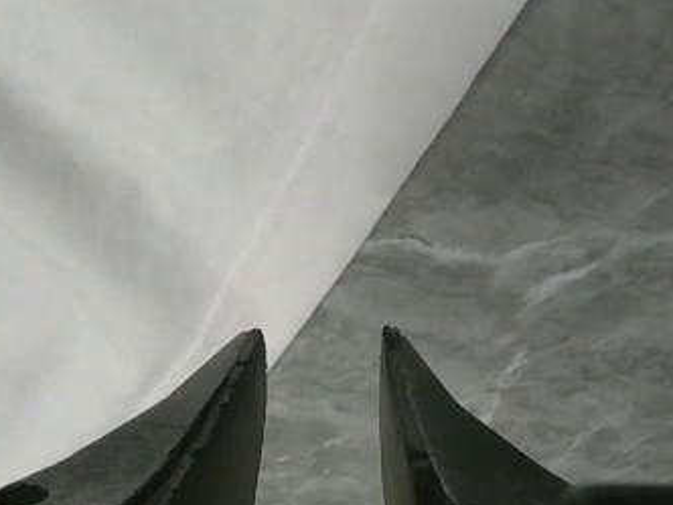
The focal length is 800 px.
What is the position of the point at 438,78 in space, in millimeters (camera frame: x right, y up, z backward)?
(21, 37, -167)

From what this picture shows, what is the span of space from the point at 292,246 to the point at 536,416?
10.4cm

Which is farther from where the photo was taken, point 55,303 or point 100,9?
point 55,303

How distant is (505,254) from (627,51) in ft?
0.197

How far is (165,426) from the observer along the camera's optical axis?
98 mm

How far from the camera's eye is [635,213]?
0.193 m

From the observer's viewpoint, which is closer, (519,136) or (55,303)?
(519,136)

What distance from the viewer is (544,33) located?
160mm

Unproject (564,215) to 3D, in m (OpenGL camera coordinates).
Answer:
(0.056, 0.009, -0.193)

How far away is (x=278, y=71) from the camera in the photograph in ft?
0.543

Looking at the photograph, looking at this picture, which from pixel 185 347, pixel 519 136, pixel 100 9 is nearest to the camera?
pixel 100 9

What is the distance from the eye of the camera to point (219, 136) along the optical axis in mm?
177

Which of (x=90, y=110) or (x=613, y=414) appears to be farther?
(x=613, y=414)

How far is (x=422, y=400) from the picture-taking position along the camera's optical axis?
0.353ft

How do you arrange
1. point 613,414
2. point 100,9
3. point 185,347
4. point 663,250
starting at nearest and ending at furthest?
point 100,9, point 663,250, point 185,347, point 613,414

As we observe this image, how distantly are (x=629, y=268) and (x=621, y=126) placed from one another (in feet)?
0.152

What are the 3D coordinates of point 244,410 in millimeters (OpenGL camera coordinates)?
(-14, -24, -121)

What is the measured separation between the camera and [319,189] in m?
0.187

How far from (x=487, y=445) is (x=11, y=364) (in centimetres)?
17.8

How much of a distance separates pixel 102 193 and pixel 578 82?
11.0 centimetres

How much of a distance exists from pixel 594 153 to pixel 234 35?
84mm

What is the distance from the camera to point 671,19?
0.158 metres

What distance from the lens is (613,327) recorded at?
0.221 meters
